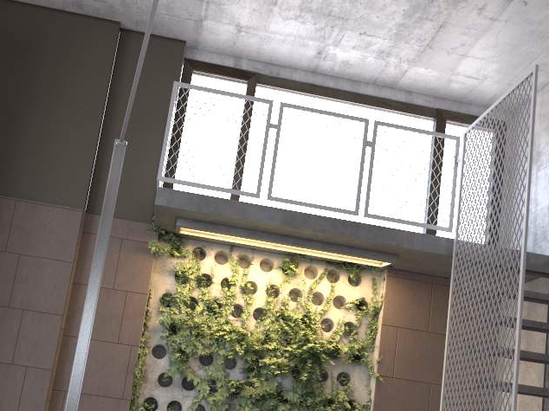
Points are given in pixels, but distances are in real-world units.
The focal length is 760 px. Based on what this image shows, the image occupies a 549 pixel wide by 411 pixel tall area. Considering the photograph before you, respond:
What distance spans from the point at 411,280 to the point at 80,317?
326cm

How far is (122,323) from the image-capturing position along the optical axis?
706 cm

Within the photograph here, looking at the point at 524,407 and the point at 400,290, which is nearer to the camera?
the point at 524,407

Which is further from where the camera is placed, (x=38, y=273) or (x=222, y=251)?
(x=222, y=251)

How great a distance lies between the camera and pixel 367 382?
24.3ft

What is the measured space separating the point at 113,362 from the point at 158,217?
55.5 inches

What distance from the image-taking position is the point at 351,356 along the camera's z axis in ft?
24.5

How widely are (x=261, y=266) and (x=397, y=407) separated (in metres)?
1.96

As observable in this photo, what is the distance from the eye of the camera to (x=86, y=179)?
7.29 m

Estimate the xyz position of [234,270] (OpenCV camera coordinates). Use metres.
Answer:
(-0.40, 0.65, 7.49)

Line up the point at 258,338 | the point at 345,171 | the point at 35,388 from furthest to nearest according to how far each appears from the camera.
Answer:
the point at 345,171, the point at 258,338, the point at 35,388

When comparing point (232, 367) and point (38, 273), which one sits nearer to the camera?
point (38, 273)

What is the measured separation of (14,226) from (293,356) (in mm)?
2907

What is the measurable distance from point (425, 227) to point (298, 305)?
152 cm

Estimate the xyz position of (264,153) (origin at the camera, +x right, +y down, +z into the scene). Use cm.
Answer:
(-9, -45, 684)

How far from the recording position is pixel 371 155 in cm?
700

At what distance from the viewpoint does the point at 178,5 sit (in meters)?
7.38

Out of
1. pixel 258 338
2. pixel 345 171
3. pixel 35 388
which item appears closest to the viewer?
pixel 35 388

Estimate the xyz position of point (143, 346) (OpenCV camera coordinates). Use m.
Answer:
(-1.26, 1.35, 7.16)

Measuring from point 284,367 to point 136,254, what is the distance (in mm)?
1783

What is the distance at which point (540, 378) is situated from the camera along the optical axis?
22.1 feet

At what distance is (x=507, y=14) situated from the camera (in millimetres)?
6817

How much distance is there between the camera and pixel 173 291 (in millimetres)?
7360
